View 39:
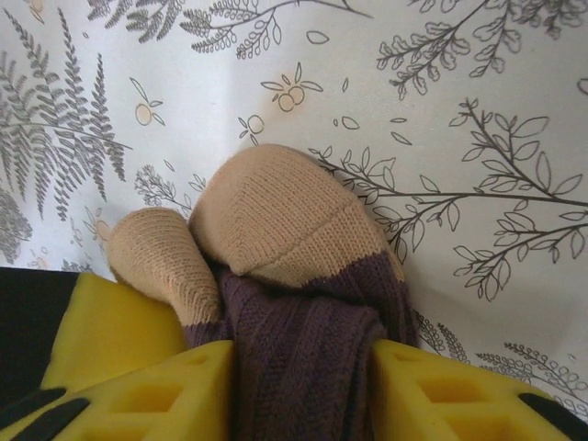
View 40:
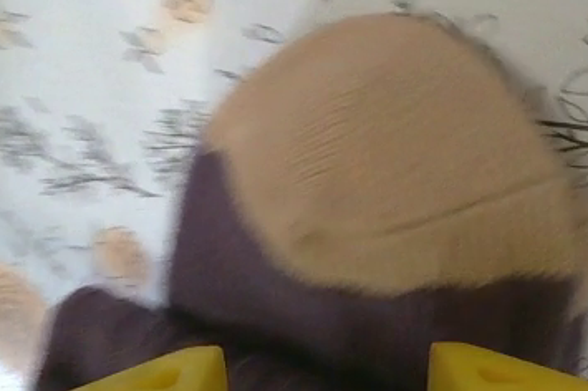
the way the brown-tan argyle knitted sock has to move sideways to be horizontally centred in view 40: left.
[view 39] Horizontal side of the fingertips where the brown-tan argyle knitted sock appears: left
